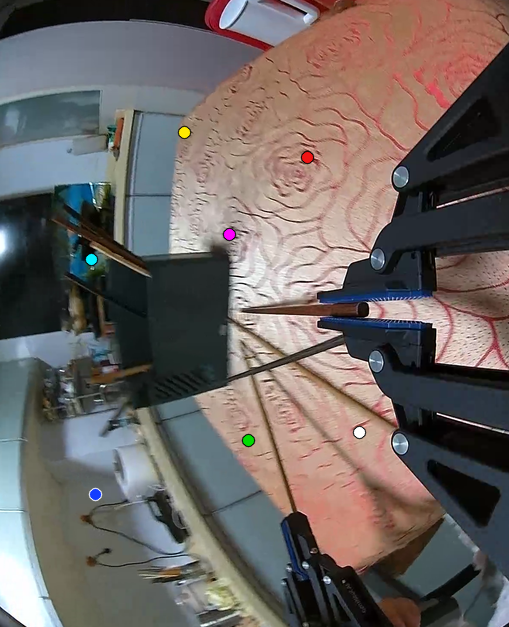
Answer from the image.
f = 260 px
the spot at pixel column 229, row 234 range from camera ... 35 cm
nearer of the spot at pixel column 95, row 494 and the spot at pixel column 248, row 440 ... The spot at pixel column 248, row 440
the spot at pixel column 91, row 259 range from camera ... 141 cm
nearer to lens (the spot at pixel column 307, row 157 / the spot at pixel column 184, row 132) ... The spot at pixel column 307, row 157
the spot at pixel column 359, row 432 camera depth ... 20 cm
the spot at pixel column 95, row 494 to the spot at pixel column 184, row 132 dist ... 172 cm
